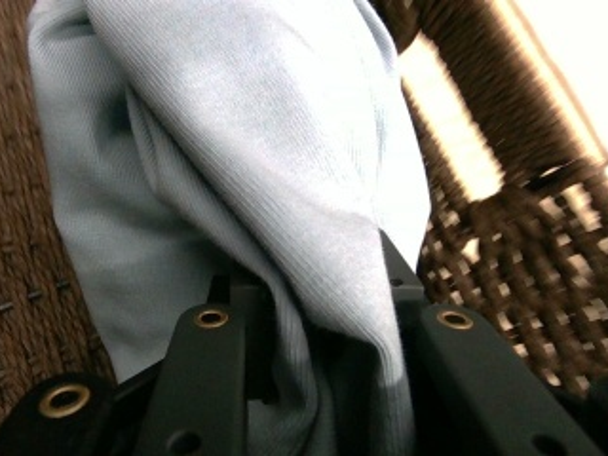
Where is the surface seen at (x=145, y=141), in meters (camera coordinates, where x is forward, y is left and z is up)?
(0.089, 0.035, 0.019)

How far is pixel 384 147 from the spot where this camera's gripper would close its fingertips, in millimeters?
45

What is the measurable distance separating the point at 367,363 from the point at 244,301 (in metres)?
0.025

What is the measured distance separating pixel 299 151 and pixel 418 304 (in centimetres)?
3.8

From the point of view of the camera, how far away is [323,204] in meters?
0.082

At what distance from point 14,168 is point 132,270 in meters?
0.111

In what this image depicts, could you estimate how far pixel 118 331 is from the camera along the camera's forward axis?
108mm

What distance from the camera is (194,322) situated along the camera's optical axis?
70 millimetres

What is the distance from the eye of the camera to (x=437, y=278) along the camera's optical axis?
258mm

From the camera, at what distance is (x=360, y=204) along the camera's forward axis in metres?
0.087

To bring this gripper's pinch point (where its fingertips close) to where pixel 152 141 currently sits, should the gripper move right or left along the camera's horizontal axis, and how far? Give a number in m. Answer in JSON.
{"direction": "left", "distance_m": 0.033}

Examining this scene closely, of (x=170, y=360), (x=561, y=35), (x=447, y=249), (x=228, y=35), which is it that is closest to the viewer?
(x=170, y=360)

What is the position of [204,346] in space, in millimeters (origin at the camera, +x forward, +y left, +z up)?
(64, 16, -19)

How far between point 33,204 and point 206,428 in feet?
0.537

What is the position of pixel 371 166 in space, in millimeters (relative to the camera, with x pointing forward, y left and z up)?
(111, -18, 16)

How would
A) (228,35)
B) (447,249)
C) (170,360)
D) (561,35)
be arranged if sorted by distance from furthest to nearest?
(561,35) > (447,249) > (228,35) > (170,360)

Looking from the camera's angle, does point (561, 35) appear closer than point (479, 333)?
No

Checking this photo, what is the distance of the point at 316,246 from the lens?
75 millimetres

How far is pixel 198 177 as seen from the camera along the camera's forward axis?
84mm

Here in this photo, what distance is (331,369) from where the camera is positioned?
79 mm

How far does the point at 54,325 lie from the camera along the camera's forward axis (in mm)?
160

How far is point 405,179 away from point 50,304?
0.147 metres

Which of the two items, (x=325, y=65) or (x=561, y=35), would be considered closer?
(x=325, y=65)

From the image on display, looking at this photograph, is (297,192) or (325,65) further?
(325,65)

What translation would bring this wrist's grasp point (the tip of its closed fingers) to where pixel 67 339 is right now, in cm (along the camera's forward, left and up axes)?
(4.6, 9.7, -3.8)

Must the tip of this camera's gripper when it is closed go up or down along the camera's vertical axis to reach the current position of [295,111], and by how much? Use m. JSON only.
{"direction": "up", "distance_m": 0.032}
